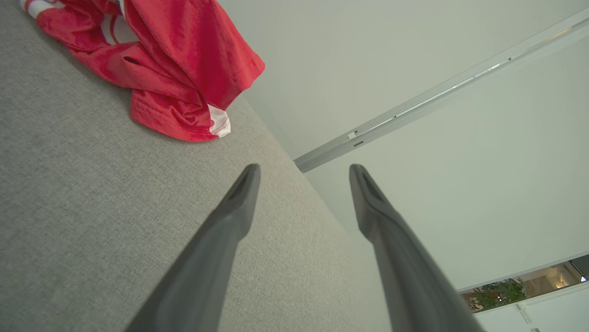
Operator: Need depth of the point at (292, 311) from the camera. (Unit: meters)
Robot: Roughly 0.283 m.
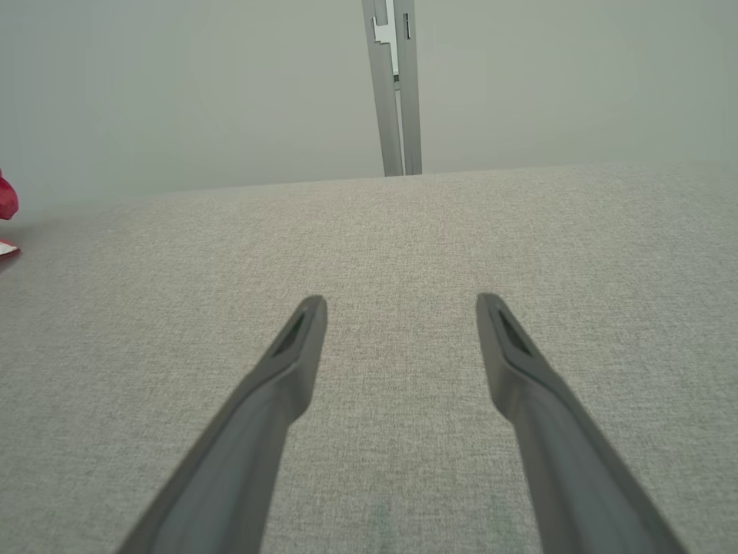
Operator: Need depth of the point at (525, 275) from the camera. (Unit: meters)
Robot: Roughly 0.250 m.
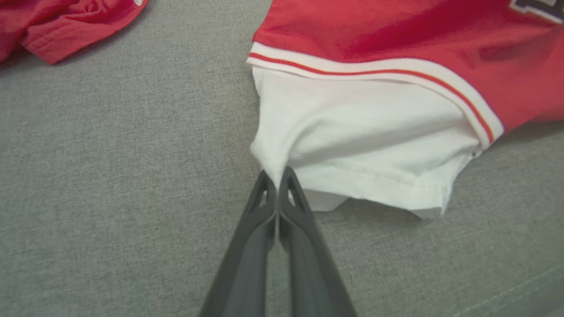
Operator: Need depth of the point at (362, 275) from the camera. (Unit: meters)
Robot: Roughly 0.125 m.
